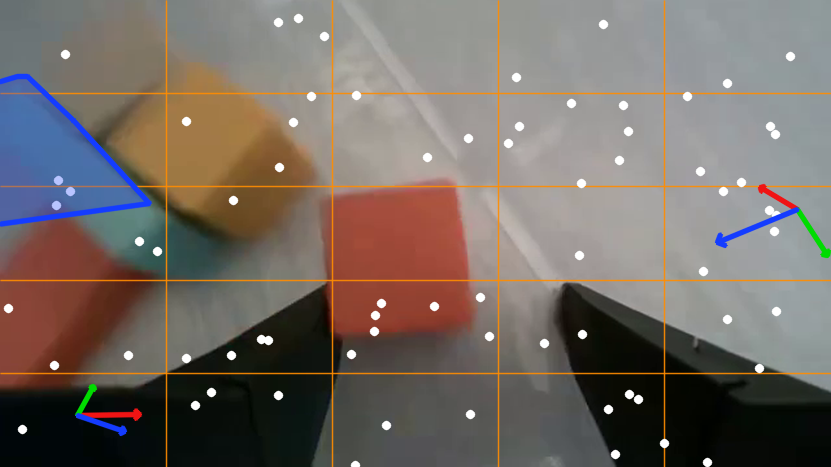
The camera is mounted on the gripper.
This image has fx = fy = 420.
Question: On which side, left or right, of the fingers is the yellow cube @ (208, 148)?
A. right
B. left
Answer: B

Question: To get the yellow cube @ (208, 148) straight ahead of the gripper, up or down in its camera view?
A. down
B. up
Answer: B

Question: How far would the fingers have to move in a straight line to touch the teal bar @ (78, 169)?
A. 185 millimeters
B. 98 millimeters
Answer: B

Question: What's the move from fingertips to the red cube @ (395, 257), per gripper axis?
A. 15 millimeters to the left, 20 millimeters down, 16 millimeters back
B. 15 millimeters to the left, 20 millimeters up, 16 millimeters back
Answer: B

